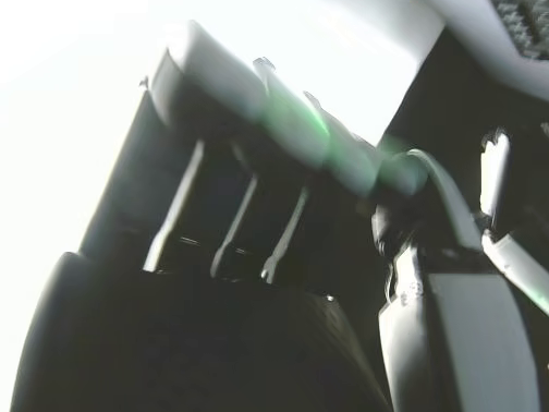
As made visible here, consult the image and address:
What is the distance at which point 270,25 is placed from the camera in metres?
0.42

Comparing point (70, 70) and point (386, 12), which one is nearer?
point (70, 70)

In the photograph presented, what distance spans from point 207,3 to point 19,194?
0.858 ft

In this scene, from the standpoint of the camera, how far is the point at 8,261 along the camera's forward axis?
14.95 inches

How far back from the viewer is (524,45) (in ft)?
1.17

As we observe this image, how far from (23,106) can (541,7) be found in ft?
1.46

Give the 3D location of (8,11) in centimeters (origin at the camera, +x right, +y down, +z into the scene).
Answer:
(-21.1, -15.4, 30.7)

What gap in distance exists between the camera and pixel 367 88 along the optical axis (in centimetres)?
52.6

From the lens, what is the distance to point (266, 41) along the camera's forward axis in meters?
0.42

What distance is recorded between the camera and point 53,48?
333mm

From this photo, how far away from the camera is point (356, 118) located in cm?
54.1

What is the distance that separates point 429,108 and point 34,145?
55.9 centimetres

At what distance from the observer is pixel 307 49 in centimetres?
45.3

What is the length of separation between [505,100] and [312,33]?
42.0cm

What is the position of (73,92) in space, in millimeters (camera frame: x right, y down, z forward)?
(-185, -105, 354)

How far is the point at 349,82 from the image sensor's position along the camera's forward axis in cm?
50.4

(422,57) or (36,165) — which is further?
(422,57)

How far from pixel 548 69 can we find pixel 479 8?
0.15 m

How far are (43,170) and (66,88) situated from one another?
8.2cm

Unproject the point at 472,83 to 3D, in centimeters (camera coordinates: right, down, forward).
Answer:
(34.6, -21.5, 62.9)

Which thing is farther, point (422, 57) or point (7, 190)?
point (422, 57)
